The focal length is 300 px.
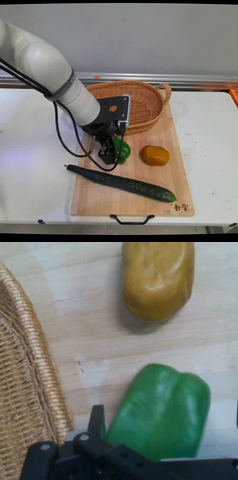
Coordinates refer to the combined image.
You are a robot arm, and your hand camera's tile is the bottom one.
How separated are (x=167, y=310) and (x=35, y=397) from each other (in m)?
0.15

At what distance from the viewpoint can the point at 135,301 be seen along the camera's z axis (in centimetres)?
23.4

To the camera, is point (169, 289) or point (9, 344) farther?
point (9, 344)

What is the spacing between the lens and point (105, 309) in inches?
11.26

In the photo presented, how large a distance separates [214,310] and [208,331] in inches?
0.78

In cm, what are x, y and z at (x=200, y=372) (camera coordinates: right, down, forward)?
(7.3, 1.0, 26.9)

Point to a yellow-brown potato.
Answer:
(157,277)

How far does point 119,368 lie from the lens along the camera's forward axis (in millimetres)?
281

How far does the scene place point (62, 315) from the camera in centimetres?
29.3

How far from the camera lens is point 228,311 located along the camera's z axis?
0.878ft

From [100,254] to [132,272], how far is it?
0.242 ft

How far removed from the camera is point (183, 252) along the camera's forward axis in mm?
225

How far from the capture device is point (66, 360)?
29.0 cm

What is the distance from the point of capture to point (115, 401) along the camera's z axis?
0.28m

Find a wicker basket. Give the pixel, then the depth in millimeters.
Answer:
(0, 381), 295 millimeters

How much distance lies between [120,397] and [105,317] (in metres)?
0.08

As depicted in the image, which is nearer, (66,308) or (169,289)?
(169,289)

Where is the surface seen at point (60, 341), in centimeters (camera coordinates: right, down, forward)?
(-5.7, -1.9, 29.2)

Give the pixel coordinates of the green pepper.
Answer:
(161, 412)
